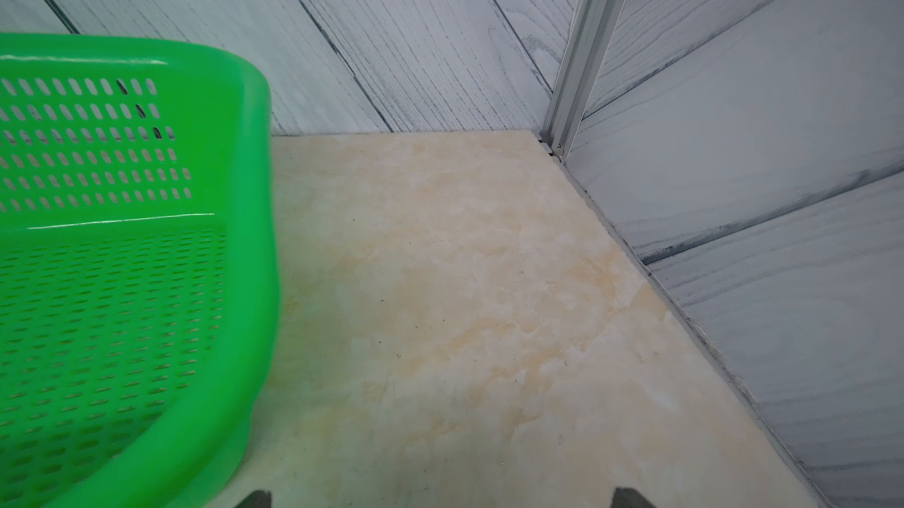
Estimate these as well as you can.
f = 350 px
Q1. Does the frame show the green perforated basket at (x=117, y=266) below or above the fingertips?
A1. above

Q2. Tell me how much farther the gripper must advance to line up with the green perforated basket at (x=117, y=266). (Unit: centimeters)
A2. about 13.6 centimeters

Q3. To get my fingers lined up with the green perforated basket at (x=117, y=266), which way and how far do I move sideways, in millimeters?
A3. 204 millimeters to the left

